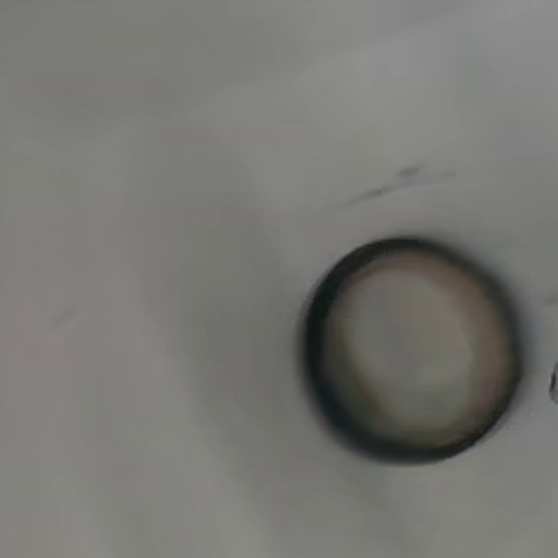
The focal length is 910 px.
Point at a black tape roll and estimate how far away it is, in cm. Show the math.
Location: (373, 424)
Edges: (411, 238), (411, 461)
Apparent span = 461 − 238 = 223 px
Physical span ≈ 4.5 cm
Distance = focal length × physical span / apparent span = 910 × 4.5 / 223 = 18.4 cm
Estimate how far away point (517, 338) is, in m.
0.18
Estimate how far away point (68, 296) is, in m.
0.17
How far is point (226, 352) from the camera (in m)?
0.18
